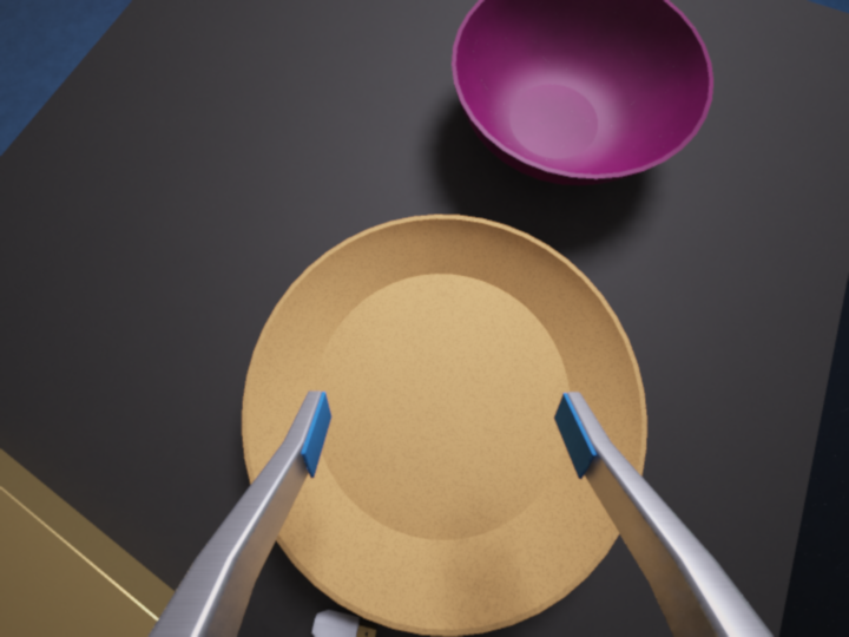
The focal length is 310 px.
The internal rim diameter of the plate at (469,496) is 254mm.
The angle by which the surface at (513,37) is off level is 49 deg.
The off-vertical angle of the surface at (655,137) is 39 deg.
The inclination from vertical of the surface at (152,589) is 0 deg.
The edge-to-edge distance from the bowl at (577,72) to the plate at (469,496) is 41mm.
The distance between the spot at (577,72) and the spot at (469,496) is 370mm.
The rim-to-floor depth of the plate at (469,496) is 27mm.
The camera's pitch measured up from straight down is 12 deg.
